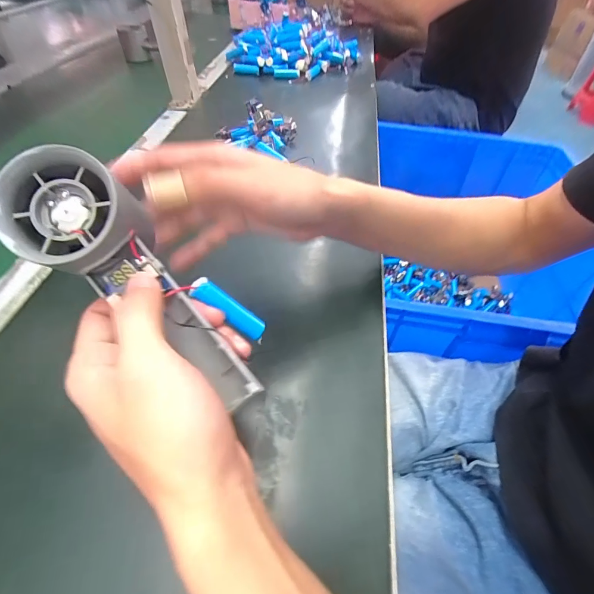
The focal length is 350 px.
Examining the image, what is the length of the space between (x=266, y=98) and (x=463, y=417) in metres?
0.662

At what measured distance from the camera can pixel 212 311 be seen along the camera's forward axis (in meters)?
0.194

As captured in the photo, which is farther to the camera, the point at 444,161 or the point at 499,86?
the point at 499,86

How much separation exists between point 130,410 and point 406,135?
32.94 inches

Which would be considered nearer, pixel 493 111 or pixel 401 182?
pixel 401 182

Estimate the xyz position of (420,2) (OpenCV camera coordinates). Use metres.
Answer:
(0.287, -0.683, 0.820)

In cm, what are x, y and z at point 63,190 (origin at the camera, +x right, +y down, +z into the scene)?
(-11.8, -5.3, 17.8)

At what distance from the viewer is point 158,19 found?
497mm

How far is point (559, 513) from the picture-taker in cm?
26.1

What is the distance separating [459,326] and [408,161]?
465mm

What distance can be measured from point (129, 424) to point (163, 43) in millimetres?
546

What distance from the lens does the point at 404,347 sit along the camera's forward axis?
0.492 metres

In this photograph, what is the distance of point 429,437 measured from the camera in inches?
14.58

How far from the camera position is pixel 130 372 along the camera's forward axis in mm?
139

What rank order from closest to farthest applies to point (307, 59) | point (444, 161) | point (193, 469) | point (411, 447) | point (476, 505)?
point (193, 469) < point (476, 505) < point (411, 447) < point (307, 59) < point (444, 161)

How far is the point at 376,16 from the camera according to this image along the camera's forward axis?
0.957 m

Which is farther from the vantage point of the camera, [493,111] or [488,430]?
[493,111]

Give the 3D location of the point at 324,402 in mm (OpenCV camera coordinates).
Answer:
(29, 111, 359)

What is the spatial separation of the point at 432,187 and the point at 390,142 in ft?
0.462

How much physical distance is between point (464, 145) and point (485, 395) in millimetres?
623

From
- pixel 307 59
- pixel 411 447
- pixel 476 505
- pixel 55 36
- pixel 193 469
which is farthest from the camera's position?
pixel 55 36

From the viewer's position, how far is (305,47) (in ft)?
2.214

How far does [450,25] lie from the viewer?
0.785 metres
